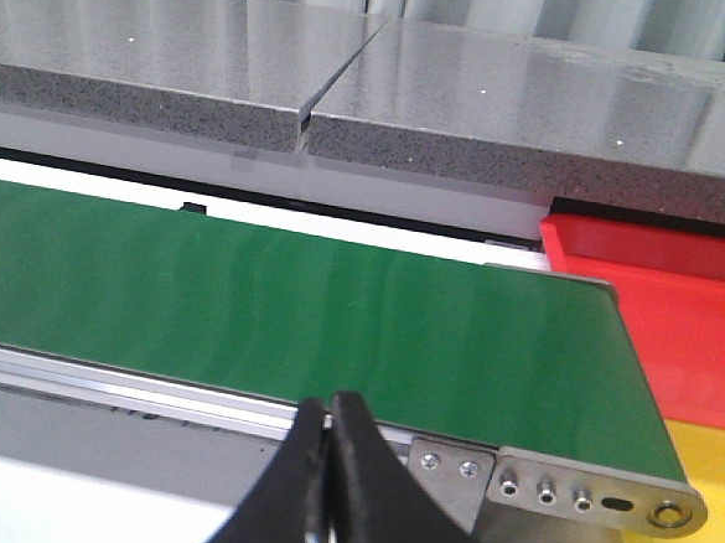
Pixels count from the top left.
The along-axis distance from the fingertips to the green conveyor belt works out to 166 mm.
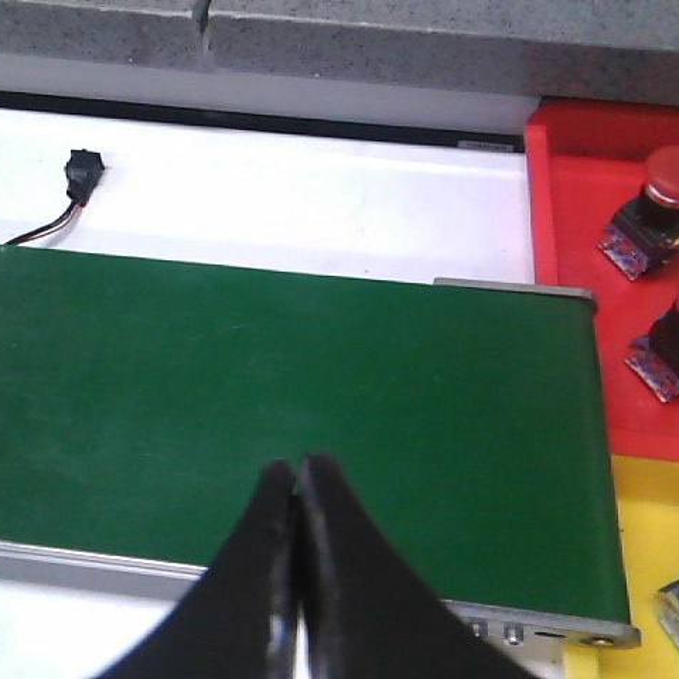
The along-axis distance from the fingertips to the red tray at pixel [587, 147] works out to 384 mm.
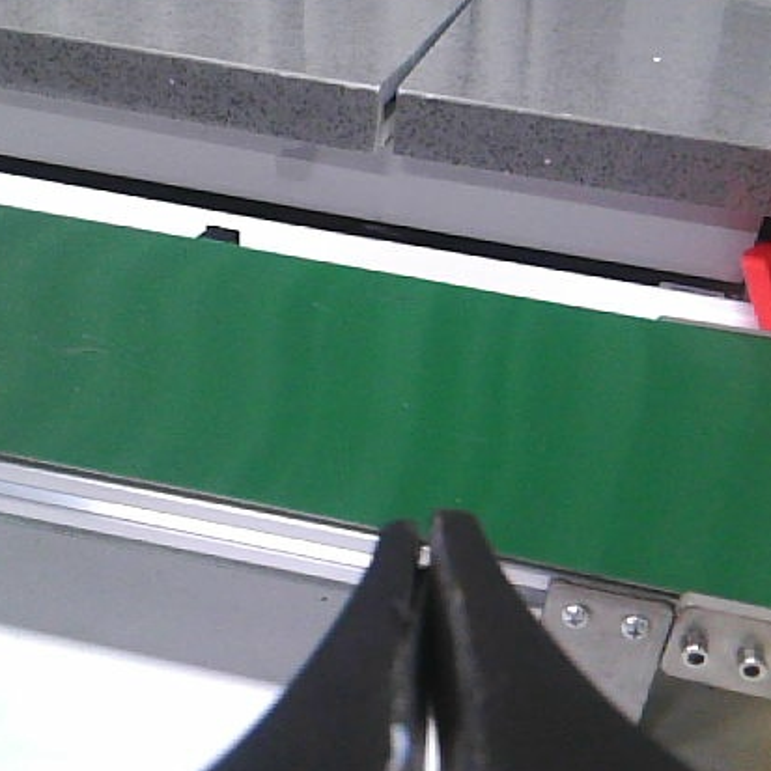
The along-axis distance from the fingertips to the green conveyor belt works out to 167 mm.
